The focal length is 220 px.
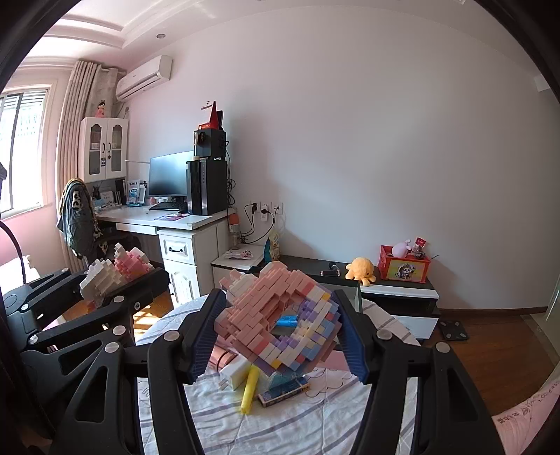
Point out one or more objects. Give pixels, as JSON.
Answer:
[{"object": "pink-and-pastel block model", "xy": [280, 315]}]

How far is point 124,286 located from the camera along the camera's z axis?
106 millimetres

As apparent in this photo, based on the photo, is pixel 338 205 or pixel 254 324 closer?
pixel 254 324

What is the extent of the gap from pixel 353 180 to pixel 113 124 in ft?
8.171

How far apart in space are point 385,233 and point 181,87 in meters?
2.177

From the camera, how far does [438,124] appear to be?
1.043 meters

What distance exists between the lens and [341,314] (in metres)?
0.092

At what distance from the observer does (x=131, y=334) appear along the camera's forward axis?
7.9 centimetres

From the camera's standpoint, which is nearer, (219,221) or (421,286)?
(421,286)

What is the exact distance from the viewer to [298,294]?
3.85 inches

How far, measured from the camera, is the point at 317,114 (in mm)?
1301

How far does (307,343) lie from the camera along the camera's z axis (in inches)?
3.15

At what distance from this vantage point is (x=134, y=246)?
161.4 centimetres

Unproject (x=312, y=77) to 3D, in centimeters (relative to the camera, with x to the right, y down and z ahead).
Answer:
(26.8, -117.8, 122.3)

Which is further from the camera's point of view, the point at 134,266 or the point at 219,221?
the point at 219,221

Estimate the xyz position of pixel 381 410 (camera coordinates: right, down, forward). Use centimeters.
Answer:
(2.8, 4.5, 3.8)

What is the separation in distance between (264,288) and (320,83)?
1.635m

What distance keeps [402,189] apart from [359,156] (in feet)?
1.224
